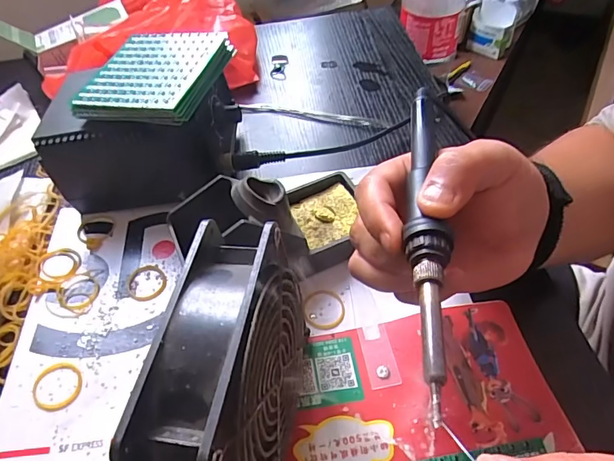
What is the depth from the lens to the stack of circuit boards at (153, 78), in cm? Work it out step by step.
Edge pixels: (73, 114), (234, 49)
Real size across the line of sight ~ 13.8 cm
Size in pixels = sqrt((234 - 73)**2 + (114 - 49)**2) = 174 px
Focal length ~ 450 px
Distance from the camera = focal length * real size / size in pixels = 450 * 13.8 / 174 = 35.7 cm
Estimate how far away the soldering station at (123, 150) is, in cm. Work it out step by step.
Edge pixels: (31, 139), (235, 139)
Real size across the line of sight ~ 17.8 cm
Size in pixels = 235 - 31 = 204 px
Distance from the camera = focal length * real size / size in pixels = 450 * 17.8 / 204 = 39.3 cm
